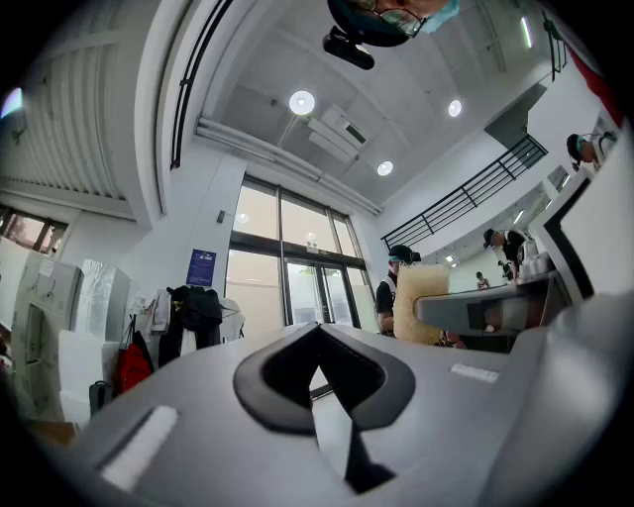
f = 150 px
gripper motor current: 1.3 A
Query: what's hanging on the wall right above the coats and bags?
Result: a blue poster is on the wall above the coats and bags.
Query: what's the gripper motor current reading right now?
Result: the gripper motor current is 1.3 A.
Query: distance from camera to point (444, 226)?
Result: 3.65 metres.
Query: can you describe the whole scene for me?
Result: it's a bright indoor space with white walls, a high ceiling with round lights, and tall glass doors and windows. a few people wearing caps are around on the right side, and coats and bags hang by the wall on the left. a gripper's dark jaws are in the foreground.
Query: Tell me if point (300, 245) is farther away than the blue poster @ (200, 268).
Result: Yes.
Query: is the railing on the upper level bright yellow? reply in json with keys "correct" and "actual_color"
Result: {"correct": false, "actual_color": "black"}
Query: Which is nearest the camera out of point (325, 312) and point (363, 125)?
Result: Point (325, 312).
